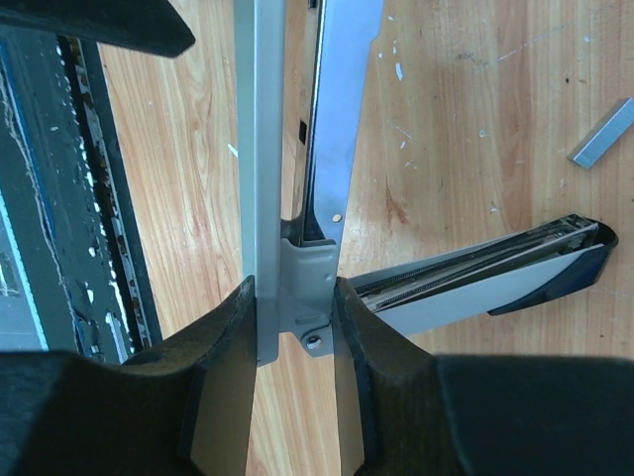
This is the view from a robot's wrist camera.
Comparing how far the spot at pixel (x=92, y=93) and the spot at pixel (x=516, y=59) are from the camera, the farther is the spot at pixel (x=92, y=93).
Comparing how far the spot at pixel (x=21, y=366) and the spot at pixel (x=139, y=127) are from the camera, the farther is the spot at pixel (x=139, y=127).
Comparing how far the spot at pixel (x=595, y=46) and the spot at pixel (x=151, y=118) are from the camera, the farther is the spot at pixel (x=151, y=118).
